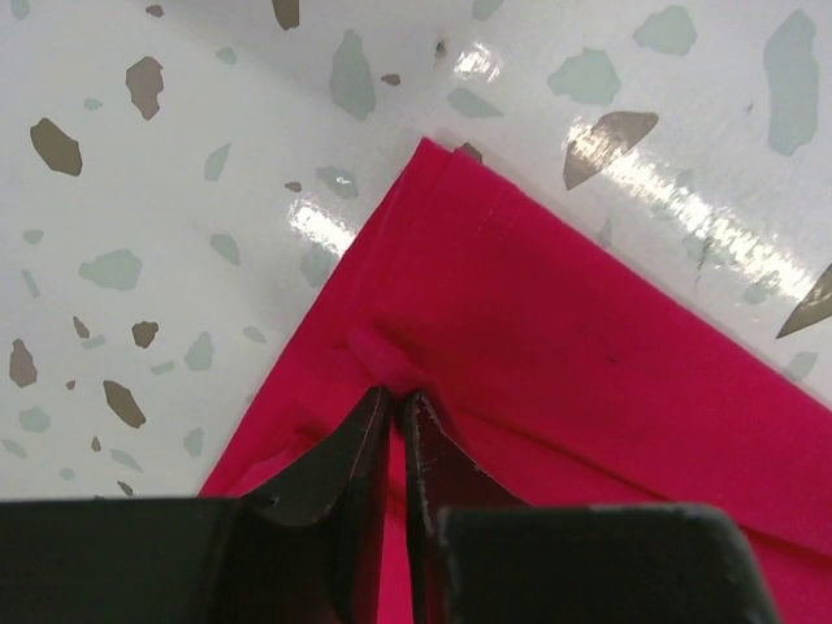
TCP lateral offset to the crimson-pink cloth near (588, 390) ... 0.058 m right
